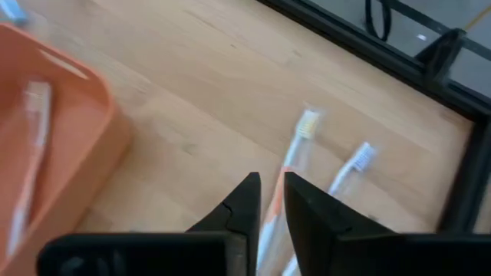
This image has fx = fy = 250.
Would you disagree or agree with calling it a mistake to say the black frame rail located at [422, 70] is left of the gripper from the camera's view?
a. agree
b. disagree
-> a
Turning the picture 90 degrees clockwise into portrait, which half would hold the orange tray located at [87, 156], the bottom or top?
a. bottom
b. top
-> b
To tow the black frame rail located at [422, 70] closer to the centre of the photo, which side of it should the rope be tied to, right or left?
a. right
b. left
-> b
